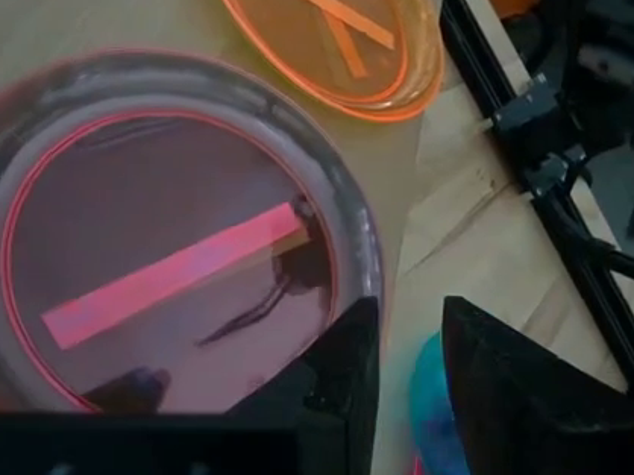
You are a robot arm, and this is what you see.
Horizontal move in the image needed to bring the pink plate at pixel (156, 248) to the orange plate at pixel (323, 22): right.
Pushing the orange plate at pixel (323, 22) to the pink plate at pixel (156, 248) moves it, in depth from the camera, closer
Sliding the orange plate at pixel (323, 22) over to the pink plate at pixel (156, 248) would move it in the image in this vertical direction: down.
